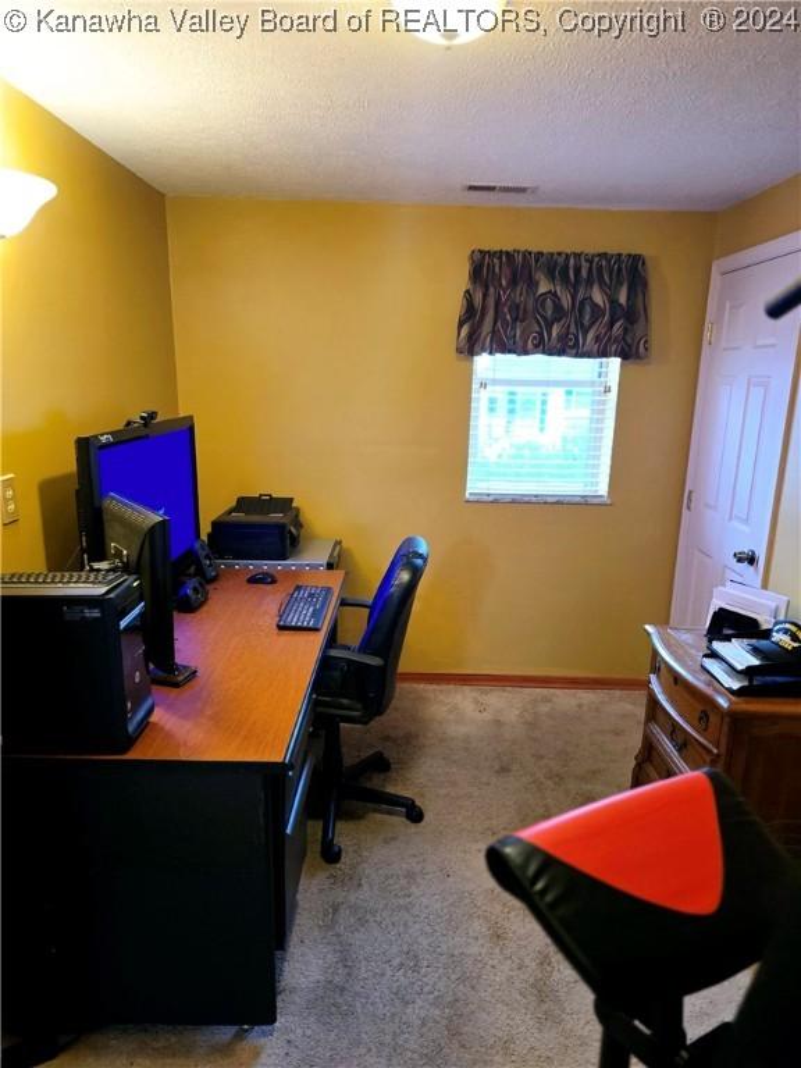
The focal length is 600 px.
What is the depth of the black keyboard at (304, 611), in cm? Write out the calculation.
Endpoints: (277, 628), (332, 588)
Physical size ~ 24.1 cm
Apparent size = sqrt((332 - 277)**2 + (628 - 588)**2) = 68 px
Distance = focal length * physical size / apparent size = 600 * 24.1 / 68 = 212.6 cm
